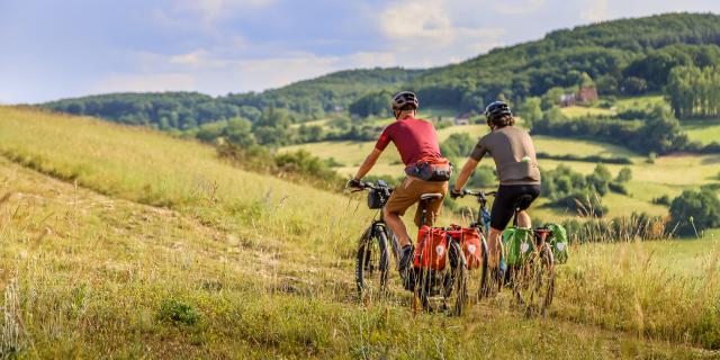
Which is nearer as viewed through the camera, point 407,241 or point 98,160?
point 407,241

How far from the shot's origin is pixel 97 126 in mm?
36875

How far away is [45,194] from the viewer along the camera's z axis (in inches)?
598

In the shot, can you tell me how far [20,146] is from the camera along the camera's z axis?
885 inches

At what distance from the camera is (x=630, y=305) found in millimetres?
8055

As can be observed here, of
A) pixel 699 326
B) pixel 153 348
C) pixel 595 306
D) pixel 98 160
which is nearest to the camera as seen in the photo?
pixel 153 348

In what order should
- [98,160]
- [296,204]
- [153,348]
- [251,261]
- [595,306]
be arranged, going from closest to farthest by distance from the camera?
[153,348], [595,306], [251,261], [296,204], [98,160]

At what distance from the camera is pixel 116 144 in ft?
92.4

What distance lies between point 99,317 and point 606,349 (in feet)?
16.2

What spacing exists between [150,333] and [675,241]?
686cm

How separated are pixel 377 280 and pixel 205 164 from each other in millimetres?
17179

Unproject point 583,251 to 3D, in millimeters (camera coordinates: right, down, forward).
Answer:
(3406, 1090, 10227)

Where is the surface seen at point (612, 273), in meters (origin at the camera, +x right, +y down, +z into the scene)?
(3.37, 1.25, 8.95)

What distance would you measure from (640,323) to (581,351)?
1018mm

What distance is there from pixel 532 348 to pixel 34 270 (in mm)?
5550

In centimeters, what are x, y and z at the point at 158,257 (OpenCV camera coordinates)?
(-301, 115, 999)

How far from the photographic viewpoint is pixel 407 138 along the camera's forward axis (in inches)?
307

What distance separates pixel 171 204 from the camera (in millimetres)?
15562

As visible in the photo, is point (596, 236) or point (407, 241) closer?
point (407, 241)

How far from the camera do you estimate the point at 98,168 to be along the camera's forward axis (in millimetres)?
19188

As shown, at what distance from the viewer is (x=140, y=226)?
12.8 metres

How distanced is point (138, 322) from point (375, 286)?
3.59 m
